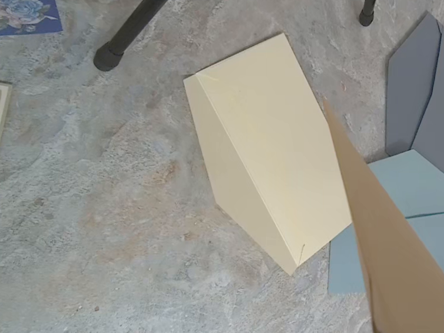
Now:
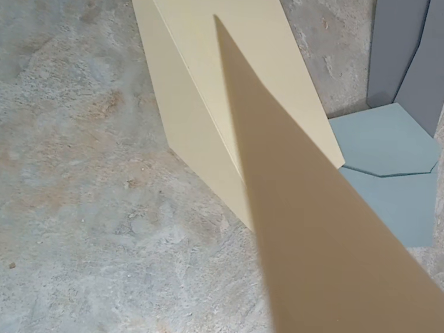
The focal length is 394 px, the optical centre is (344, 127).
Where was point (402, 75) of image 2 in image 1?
[417, 124]
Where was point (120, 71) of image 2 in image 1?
[177, 144]
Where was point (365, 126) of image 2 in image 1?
[386, 172]
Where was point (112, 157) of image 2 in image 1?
[171, 215]
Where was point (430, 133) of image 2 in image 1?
out of view
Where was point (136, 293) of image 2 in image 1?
[192, 331]
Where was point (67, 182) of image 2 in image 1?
[137, 238]
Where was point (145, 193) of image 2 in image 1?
[198, 244]
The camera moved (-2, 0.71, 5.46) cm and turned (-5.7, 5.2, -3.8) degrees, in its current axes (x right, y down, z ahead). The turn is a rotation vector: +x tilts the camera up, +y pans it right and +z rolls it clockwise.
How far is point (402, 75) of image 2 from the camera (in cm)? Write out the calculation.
In image 1: (417, 124)
Lens distortion: small
Without the rotation = (417, 124) rotated by (5.7, -5.2, 3.8) degrees = (382, 89)
Shift in x = 382 - 402 = -20 px
Pixels from centre = 382 - 344 = 38 px
Depth = (focal length × move right - pixels from centre × move ahead) / shift = (394 × (-2) - 38 × 5.46) / (-20) = (-788 - 207.48) / (-20) = -995.48 / (-20) = 49.8 cm
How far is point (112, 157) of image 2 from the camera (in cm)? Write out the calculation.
In image 1: (171, 215)
Lens distortion: small, but non-square pixels can throw off triangulation
Estimated depth ≈ 30.0 cm
